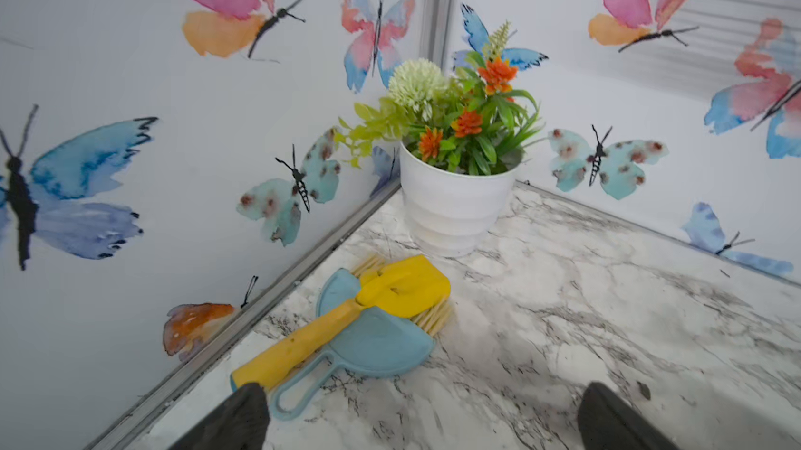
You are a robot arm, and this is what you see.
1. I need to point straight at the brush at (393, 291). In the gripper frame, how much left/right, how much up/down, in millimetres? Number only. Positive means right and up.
-23, -106
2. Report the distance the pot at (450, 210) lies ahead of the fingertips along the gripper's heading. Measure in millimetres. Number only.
214
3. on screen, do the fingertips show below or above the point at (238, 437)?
above
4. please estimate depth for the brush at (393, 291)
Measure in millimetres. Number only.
297
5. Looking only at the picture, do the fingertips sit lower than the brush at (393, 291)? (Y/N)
Y
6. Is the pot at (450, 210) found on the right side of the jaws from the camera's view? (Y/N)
Y
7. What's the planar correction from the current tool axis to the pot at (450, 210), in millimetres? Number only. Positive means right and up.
32, -48
